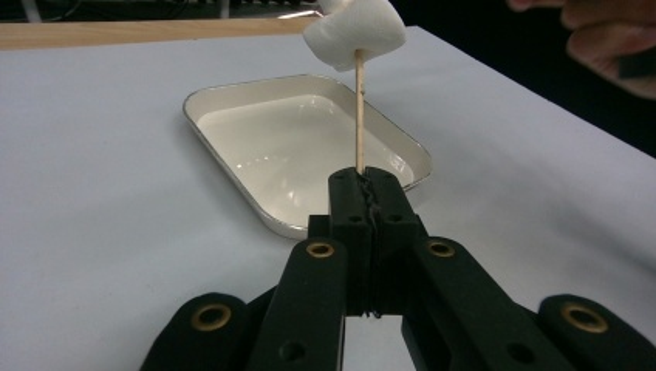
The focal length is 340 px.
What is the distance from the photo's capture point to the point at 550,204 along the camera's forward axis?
294mm

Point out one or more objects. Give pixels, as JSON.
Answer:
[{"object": "thin pale wooden skewer", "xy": [358, 108]}]

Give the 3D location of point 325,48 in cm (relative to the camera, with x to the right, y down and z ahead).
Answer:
(0.0, -7.1, 17.5)

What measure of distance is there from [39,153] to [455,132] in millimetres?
339

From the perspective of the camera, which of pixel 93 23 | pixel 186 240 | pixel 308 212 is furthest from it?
pixel 93 23

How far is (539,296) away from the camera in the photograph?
21.5 cm

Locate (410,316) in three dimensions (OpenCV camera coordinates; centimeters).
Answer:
(1.9, 3.0, 7.7)

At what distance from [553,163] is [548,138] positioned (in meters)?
0.056

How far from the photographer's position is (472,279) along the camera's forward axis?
63 millimetres

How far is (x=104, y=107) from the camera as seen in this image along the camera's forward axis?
0.790 feet

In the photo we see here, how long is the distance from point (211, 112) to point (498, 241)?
9.34 inches

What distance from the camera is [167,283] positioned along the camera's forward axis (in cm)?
16.2

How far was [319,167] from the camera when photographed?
248 mm

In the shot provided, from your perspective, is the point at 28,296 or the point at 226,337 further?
the point at 28,296

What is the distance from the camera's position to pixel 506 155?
0.337 metres

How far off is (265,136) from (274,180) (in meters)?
0.047

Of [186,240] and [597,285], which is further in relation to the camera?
[597,285]

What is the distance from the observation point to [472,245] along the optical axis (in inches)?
9.17
